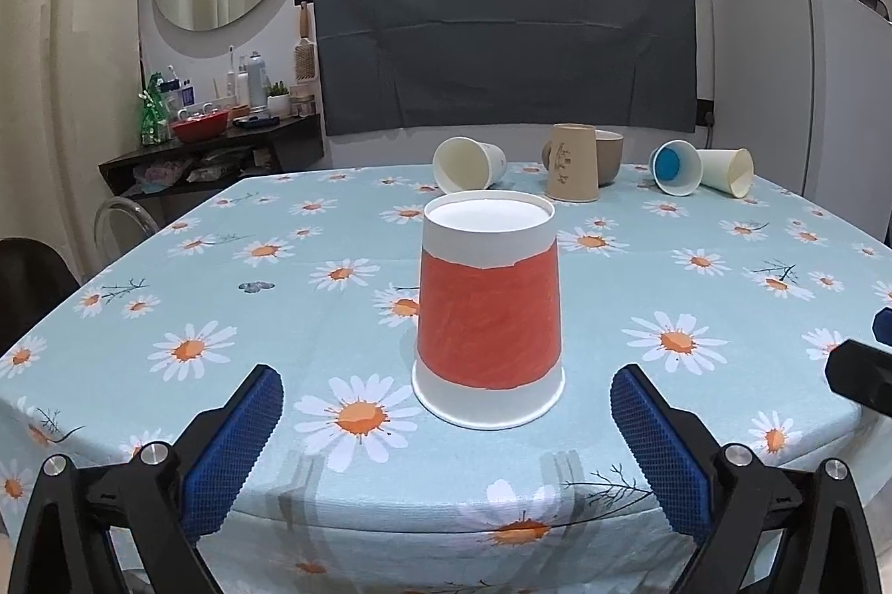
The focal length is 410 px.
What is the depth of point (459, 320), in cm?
15.6
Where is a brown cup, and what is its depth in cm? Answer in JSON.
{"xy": [572, 164], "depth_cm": 45.0}
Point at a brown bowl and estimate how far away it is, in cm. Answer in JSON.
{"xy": [608, 156], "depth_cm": 49.3}
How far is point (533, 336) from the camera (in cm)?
15.8
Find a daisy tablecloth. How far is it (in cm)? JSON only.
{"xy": [678, 259], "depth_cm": 31.1}
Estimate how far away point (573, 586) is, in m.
0.147
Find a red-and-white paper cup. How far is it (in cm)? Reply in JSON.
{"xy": [489, 330], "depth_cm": 15.4}
